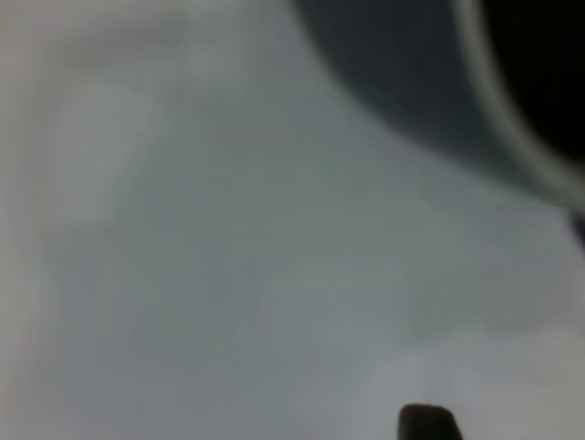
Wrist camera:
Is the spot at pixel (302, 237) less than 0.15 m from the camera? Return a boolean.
false
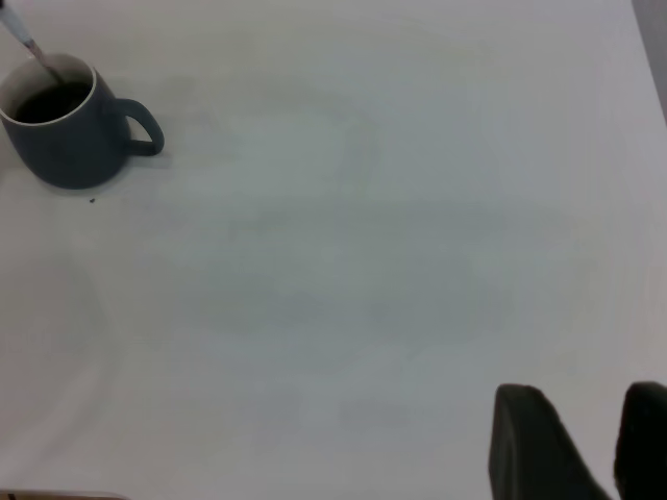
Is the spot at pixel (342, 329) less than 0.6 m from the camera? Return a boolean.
true
